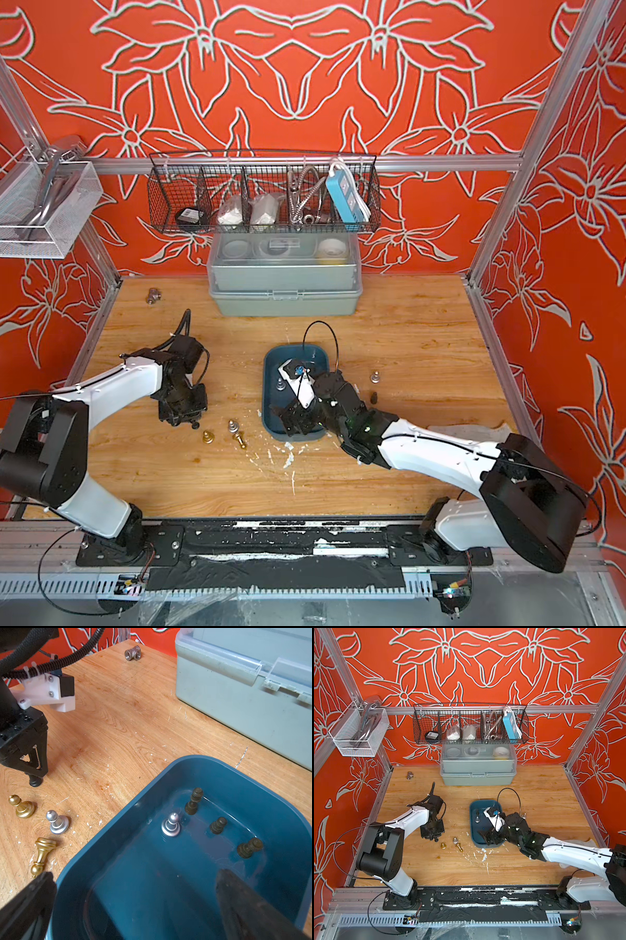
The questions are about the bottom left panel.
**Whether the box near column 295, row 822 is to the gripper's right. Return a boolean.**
True

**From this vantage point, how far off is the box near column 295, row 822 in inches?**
7.2 inches

